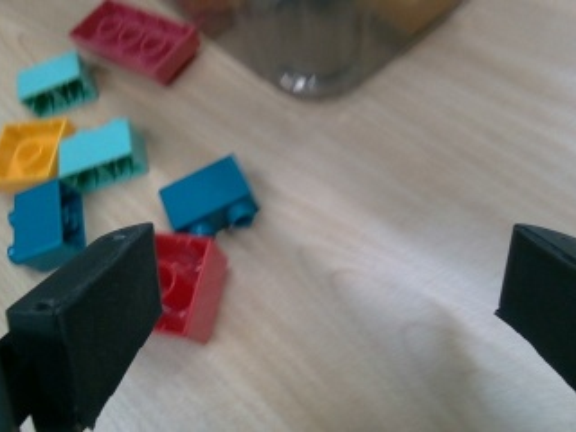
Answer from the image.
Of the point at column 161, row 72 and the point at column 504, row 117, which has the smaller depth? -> point at column 504, row 117
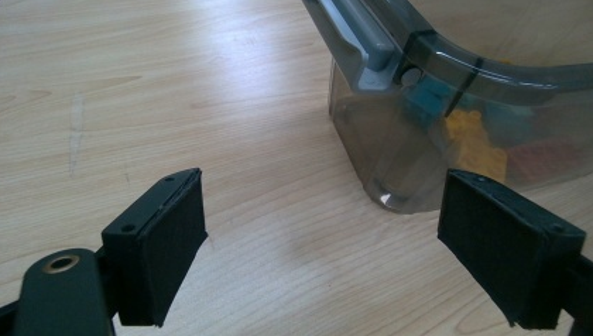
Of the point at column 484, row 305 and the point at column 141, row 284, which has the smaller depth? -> point at column 141, row 284
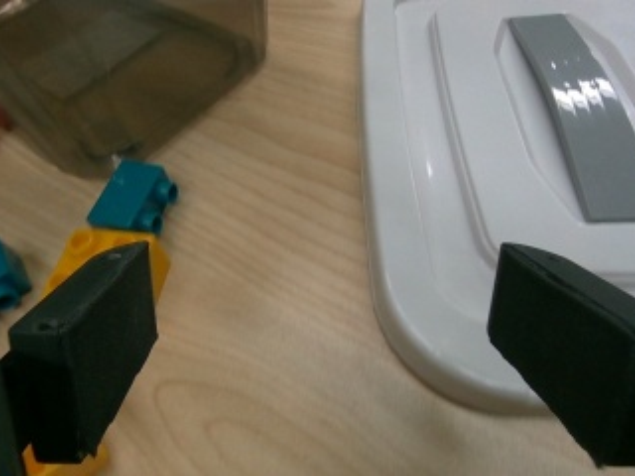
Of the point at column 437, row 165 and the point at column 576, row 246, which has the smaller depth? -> point at column 576, row 246
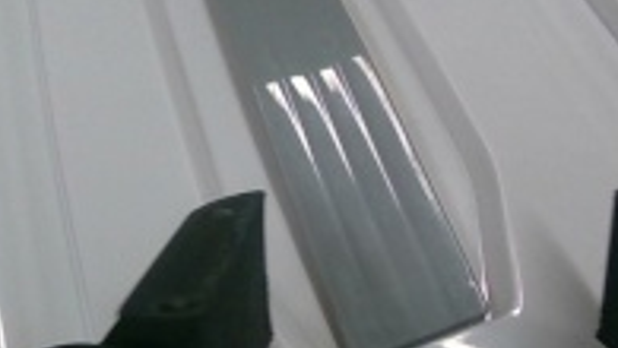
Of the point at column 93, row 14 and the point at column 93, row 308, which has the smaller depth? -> point at column 93, row 308
